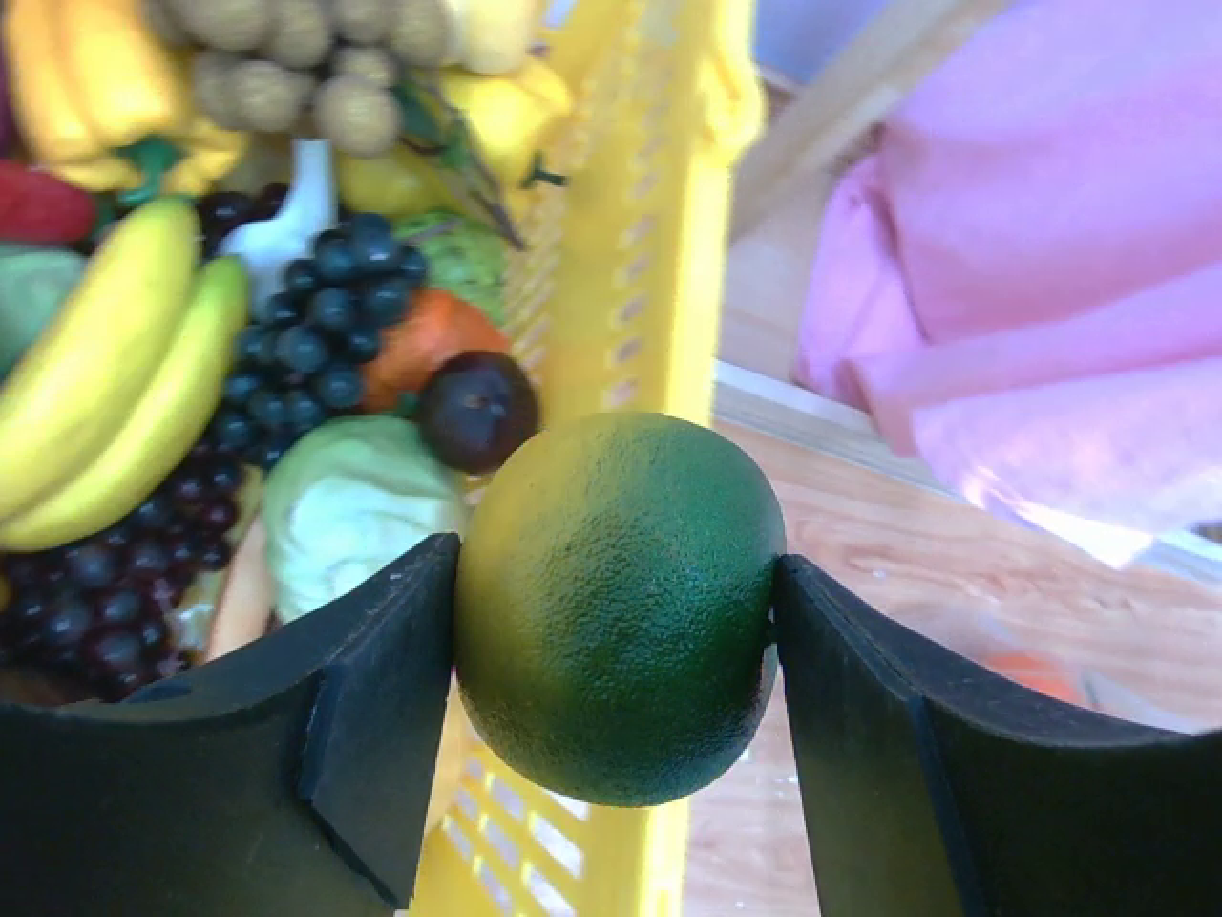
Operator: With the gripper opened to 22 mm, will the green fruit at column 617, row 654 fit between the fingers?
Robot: No
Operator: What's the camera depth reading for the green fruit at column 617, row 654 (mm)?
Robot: Estimated at 116 mm.
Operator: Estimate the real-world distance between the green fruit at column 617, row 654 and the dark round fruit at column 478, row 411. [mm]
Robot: Close to 195 mm.
